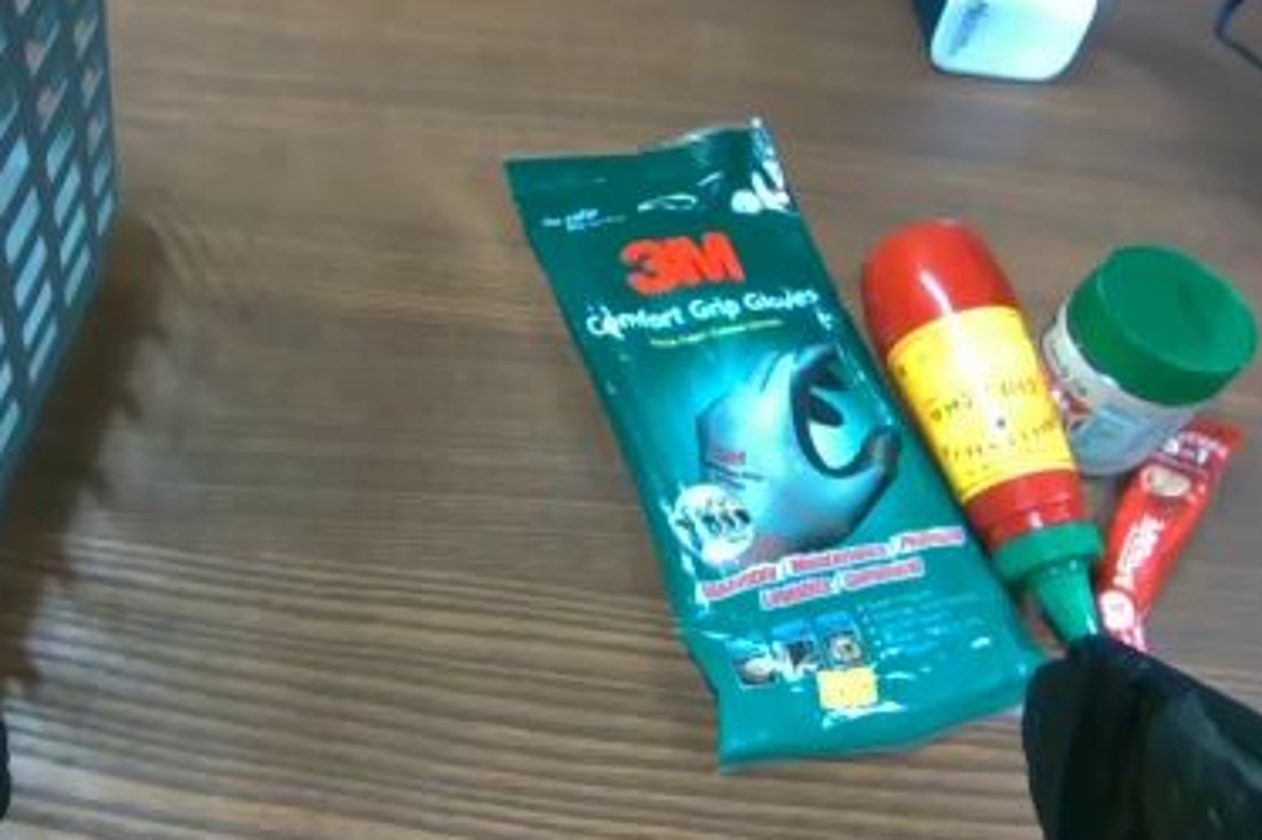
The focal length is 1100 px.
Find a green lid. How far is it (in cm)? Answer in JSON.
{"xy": [1162, 325], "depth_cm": 42.5}
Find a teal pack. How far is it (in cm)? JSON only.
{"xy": [848, 619], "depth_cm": 39.4}
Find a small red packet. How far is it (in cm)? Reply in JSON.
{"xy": [1179, 473], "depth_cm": 46.8}
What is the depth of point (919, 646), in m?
0.393
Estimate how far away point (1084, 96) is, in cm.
65.4
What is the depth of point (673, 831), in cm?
36.4
